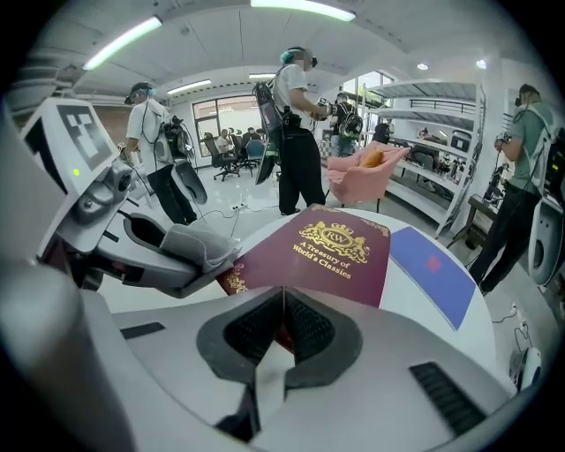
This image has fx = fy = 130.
Query: Is the book at 327,252 out past 10 cm from the camera?
a) No b) Yes
Result: b)
Query: Is the point at 351,166 out past 100 cm from the camera?
a) Yes b) No
Result: a)
Query: Is the point at 235,305 out past 10 cm from the camera?
a) No b) Yes
Result: a)
Query: Is the point at 375,183 out past 210 cm from the camera?
a) Yes b) No
Result: b)
